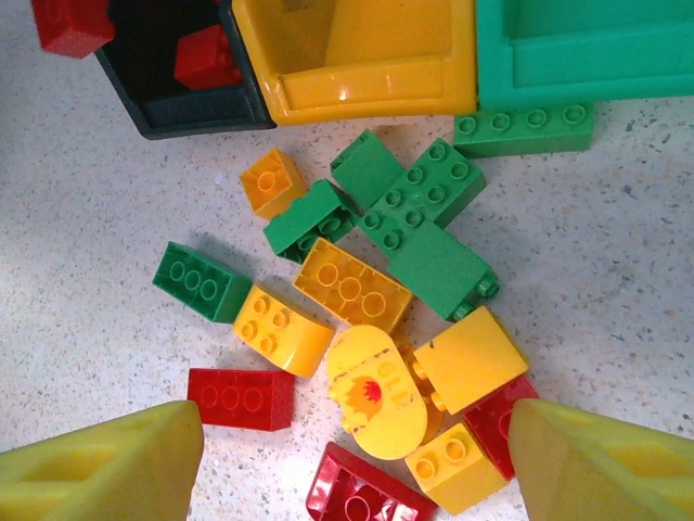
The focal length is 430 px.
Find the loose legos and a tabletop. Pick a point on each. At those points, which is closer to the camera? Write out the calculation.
Loose legos: at (352, 287), depth ~ 22.8 cm
Tabletop: at (618, 282), depth ~ 19.0 cm
Compare the depths: 19.0 < 22.8
Closer: tabletop
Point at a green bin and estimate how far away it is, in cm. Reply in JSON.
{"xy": [586, 71], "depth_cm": 17.7}
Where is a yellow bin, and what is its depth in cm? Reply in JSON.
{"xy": [358, 76], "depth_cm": 22.0}
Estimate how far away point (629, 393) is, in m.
0.181
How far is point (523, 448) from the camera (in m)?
0.088
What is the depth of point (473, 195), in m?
0.223
